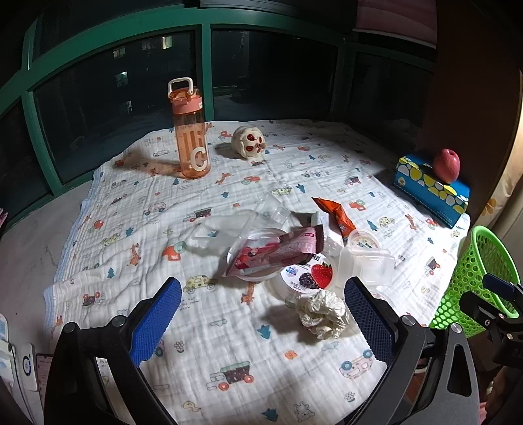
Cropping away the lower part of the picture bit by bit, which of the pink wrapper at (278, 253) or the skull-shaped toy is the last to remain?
the skull-shaped toy
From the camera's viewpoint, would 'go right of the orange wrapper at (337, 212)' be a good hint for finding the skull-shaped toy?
no
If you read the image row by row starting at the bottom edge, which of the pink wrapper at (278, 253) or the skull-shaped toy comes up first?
the pink wrapper
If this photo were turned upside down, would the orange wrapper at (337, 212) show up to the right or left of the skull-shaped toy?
left
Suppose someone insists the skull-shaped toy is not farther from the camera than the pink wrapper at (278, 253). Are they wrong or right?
wrong
